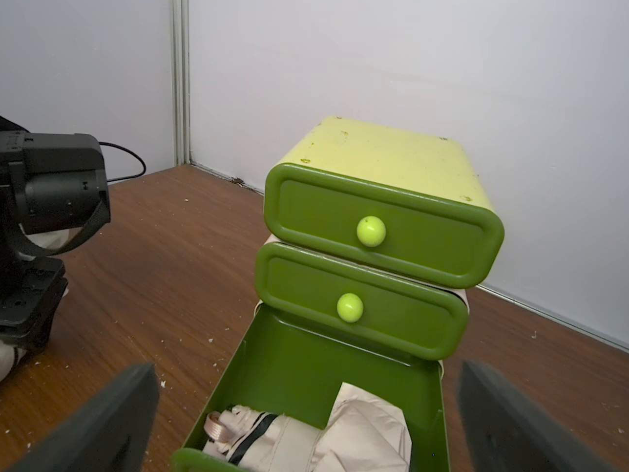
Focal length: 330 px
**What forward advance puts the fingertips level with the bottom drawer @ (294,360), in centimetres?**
19.7 cm

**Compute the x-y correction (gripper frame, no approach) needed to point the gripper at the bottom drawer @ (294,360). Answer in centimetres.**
right 0.7 cm, then down 23.9 cm

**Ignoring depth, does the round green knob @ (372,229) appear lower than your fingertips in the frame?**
no

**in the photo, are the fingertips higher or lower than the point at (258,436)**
higher

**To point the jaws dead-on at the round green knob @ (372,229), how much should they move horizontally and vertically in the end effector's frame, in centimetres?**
right 6.9 cm, then down 5.6 cm

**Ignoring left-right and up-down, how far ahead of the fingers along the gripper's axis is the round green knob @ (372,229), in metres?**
0.168 m

